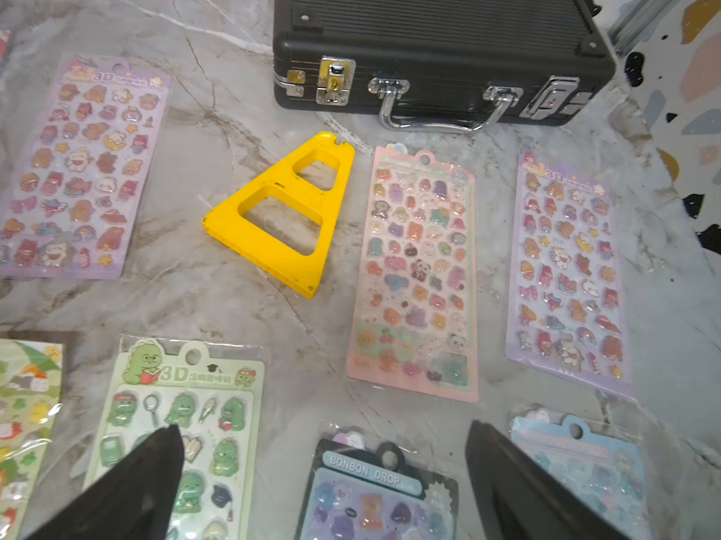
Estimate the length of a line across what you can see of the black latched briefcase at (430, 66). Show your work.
Actual size ≈ 29.6 cm
Edges: (273, 66), (618, 66)
Size in pixels = 618 - 273 = 345 px
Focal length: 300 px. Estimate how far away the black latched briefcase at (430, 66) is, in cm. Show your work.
Depth = focal length · actual size / size in pixels = 300 · 29.6 / 345 = 25.7 cm
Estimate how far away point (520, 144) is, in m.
0.30
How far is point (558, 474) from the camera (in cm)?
20.1
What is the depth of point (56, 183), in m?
0.23
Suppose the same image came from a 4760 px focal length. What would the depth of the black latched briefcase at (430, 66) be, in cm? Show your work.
Depth = focal length · actual size / size in pixels = 4760 · 29.6 / 345 = 408.4 cm
